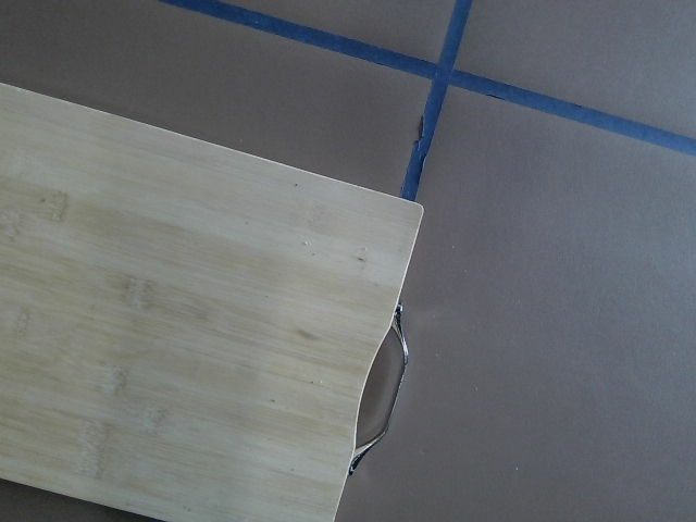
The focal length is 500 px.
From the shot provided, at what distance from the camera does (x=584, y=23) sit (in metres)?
0.329

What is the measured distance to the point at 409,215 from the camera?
0.323 m

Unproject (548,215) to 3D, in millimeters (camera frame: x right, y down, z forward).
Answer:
(133, -29, 335)

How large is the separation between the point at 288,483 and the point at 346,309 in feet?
0.394

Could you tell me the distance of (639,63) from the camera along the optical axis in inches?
13.03

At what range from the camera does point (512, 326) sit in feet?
1.109

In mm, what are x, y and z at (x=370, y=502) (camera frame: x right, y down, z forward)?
(14, 165, 341)

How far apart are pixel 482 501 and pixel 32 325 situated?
1.043 feet

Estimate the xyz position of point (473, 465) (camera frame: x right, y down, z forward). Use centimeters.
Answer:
(8.5, 14.1, 34.2)

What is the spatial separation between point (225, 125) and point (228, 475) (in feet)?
0.745

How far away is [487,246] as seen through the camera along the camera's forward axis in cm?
33.5

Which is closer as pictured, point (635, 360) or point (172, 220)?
point (172, 220)

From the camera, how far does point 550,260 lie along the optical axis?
33.6 centimetres

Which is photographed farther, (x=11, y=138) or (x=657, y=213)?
(x=657, y=213)

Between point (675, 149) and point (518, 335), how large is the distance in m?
0.163

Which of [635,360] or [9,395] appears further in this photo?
[635,360]

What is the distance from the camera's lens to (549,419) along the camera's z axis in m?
0.342

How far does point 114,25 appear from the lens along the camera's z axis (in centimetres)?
32.2

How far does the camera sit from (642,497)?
1.138 feet

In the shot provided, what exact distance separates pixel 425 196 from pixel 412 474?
0.188 metres

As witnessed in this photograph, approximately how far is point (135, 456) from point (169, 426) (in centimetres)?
2.9
